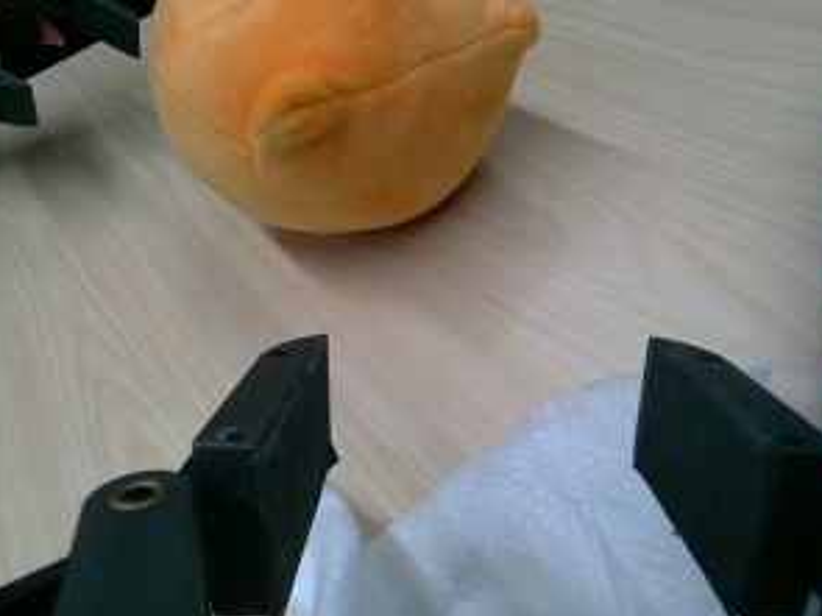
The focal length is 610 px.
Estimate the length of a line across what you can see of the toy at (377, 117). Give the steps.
Real span ≈ 11.7 cm
Edge pixels: (160, 117), (500, 117)
Span in the image = 500 − 160 = 340 px
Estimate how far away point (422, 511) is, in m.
0.157
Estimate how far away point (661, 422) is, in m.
0.094
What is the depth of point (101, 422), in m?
0.223
